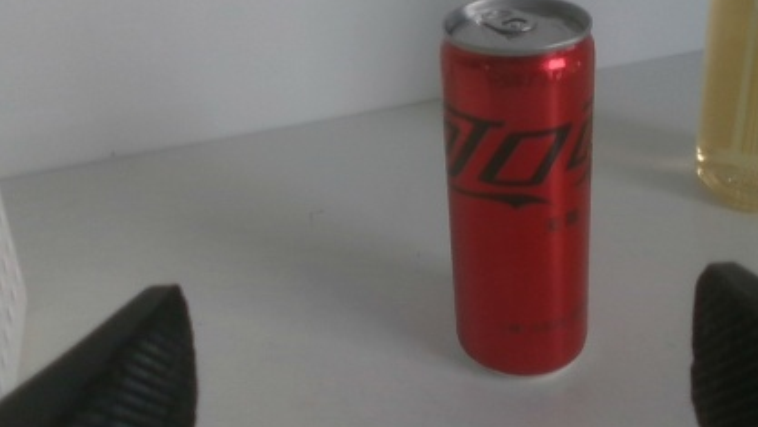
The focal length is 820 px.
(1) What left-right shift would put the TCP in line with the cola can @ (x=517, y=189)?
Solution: It's 0.03 m to the right.
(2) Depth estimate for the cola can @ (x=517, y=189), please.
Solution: Looks like 0.30 m.
